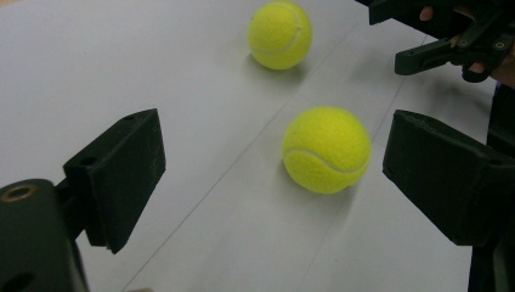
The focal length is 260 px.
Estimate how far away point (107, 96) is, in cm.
23.5
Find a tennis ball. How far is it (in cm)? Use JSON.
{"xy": [326, 142], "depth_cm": 17.5}
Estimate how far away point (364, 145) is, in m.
0.183
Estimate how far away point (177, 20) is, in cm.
31.3
